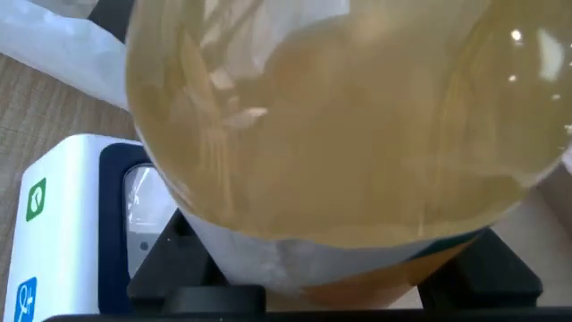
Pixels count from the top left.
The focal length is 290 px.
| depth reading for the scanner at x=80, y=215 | 12.5 cm |
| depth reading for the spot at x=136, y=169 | 15.2 cm |
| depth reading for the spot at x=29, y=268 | 12.7 cm |
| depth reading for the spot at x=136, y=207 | 14.2 cm |
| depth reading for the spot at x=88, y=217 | 12.6 cm |
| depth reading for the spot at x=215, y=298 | 6.4 cm |
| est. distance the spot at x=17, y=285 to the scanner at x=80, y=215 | 4.6 cm |
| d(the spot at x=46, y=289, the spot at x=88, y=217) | 3.0 cm |
